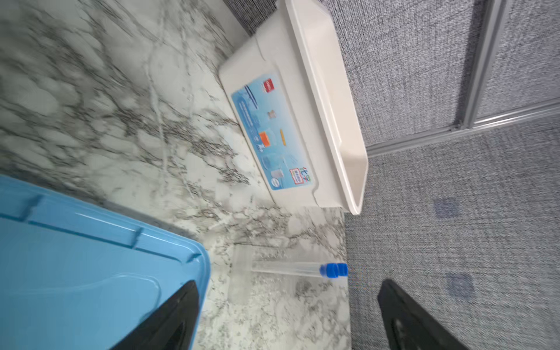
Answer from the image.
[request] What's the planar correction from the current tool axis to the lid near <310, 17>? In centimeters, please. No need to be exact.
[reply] right: 4, up: 17
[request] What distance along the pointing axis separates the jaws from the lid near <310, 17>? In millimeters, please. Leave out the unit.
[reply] 364
